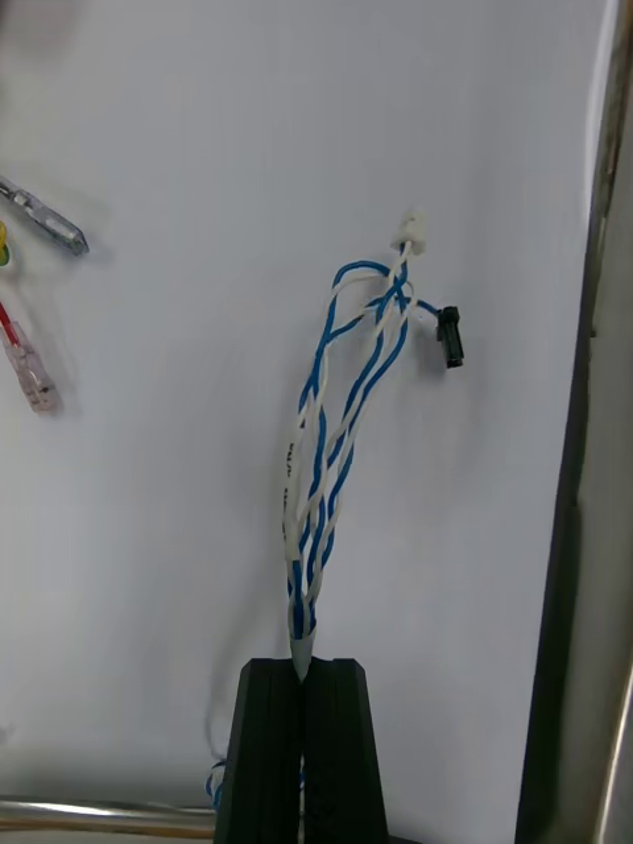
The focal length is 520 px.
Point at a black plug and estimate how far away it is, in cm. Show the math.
Location: (447, 321)
Opposite edges: (446, 308), (452, 367)
Span in the image = √((452 - 446)² + (367 - 308)²) = 59 px
Real span ≈ 1.3 cm
Depth = focal length × real span / span in the image = 520 × 1.3 / 59 = 11.5 cm
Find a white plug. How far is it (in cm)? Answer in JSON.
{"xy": [414, 227], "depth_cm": 11.5}
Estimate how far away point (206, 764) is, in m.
0.153
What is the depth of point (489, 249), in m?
0.116
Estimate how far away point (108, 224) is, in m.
0.118
